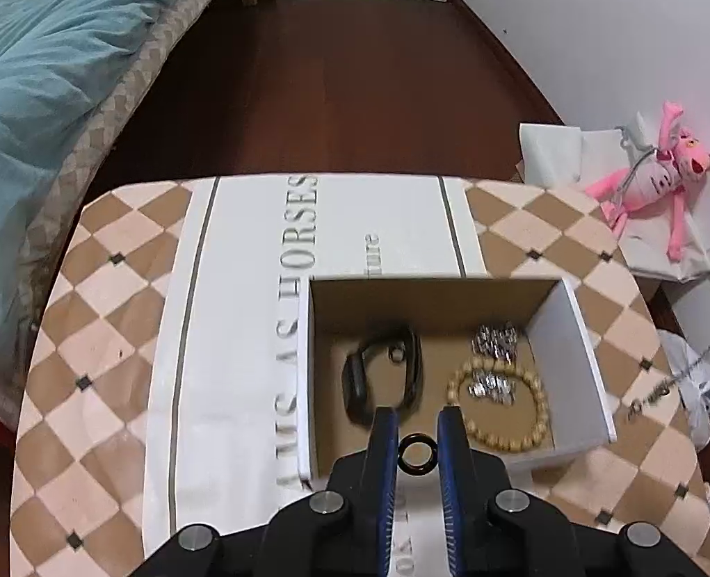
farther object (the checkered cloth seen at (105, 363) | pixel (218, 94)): pixel (218, 94)
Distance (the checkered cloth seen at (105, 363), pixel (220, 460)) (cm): 12.5
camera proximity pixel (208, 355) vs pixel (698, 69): pixel (208, 355)
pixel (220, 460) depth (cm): 26.2
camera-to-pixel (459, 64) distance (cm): 150.5
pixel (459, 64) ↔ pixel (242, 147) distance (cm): 94.9
